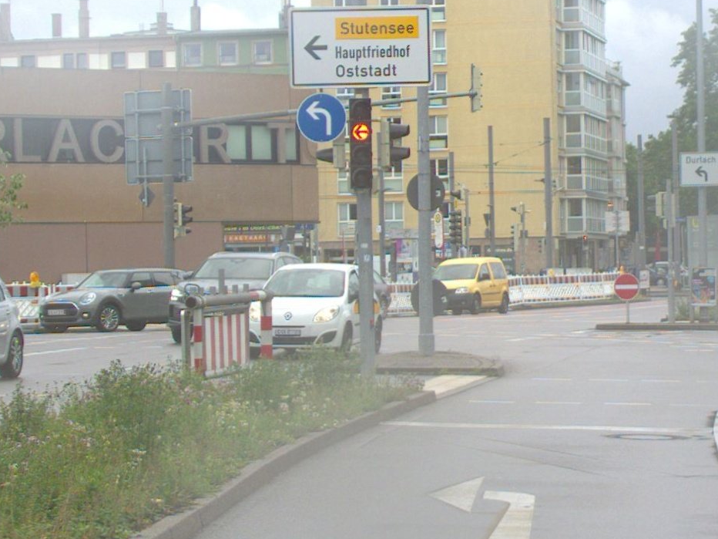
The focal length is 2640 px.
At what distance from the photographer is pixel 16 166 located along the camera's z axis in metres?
71.4

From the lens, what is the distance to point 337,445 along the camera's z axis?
20.1 metres

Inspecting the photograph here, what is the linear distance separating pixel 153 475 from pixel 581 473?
14.2 feet

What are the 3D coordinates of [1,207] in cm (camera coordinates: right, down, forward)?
(-959, -165, 7112)

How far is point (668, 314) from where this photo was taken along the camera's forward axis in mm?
59083

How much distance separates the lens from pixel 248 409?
19645 millimetres

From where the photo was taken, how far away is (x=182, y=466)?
16.5 meters

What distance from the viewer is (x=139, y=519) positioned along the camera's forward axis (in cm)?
1392

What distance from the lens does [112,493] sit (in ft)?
47.2

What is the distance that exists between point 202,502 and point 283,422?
488 cm

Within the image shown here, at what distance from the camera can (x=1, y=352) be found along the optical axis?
32869 mm

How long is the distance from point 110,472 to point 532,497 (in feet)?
11.7

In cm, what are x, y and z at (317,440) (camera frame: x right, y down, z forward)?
(-31, 127, 1973)

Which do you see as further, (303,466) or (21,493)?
(303,466)

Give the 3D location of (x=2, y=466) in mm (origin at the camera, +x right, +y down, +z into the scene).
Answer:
(-1904, 1046, 14173)

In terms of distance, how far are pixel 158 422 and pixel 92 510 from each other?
2.93m

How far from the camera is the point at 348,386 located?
980 inches

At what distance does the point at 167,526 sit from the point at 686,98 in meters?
47.1

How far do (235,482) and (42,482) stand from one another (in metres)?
2.82
